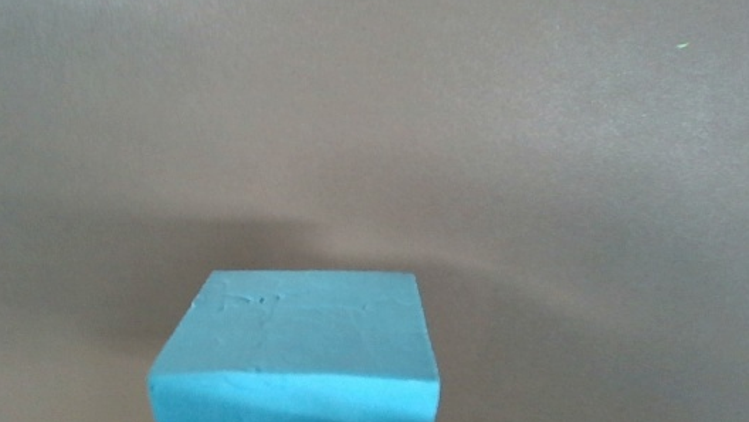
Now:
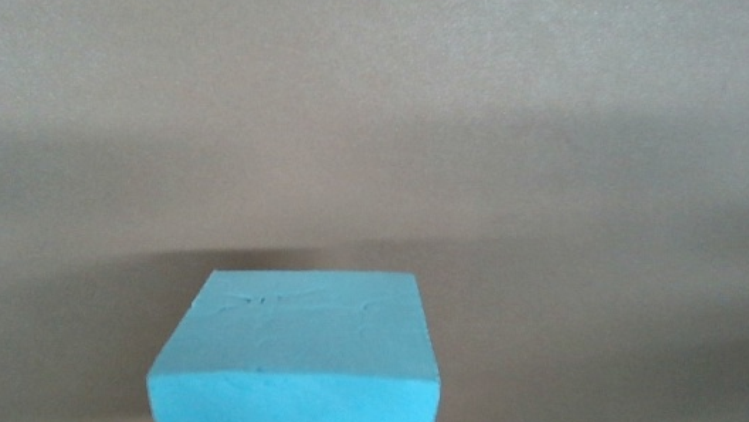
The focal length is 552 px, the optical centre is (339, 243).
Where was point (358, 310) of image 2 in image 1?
moved
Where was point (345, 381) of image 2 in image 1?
moved
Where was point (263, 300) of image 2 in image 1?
moved
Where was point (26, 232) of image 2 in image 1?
[636, 376]
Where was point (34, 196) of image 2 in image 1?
[660, 353]
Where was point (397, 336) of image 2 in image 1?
moved
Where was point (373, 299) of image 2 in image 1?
moved
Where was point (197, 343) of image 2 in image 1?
moved
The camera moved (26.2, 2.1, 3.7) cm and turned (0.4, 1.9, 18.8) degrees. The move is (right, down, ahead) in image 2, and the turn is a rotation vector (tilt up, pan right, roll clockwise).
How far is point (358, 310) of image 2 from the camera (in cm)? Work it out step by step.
Match in image 1: it moved, so can't triangulate
Depth by eye ≈ 13.9 cm
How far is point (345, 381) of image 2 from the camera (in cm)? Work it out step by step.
Match in image 1: it moved, so can't triangulate
Depth by eye ≈ 11.1 cm
